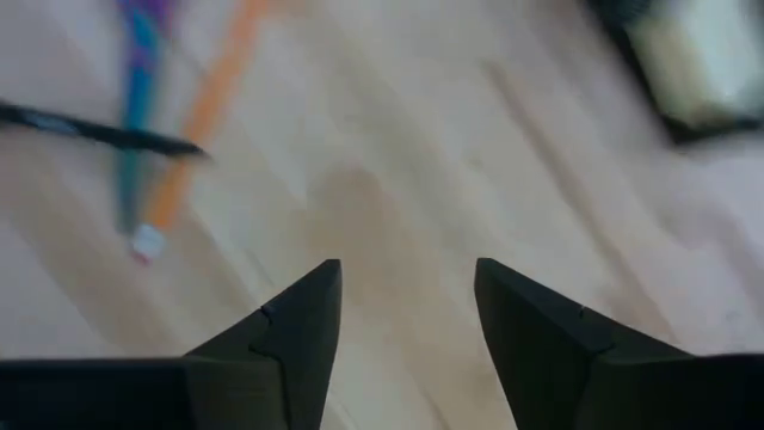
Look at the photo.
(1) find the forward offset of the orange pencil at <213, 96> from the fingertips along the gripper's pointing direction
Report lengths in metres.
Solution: Roughly 0.115 metres.
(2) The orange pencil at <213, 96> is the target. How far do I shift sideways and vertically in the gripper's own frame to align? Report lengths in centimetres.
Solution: The gripper should go 9.9 centimetres to the left and 4.3 centimetres up.
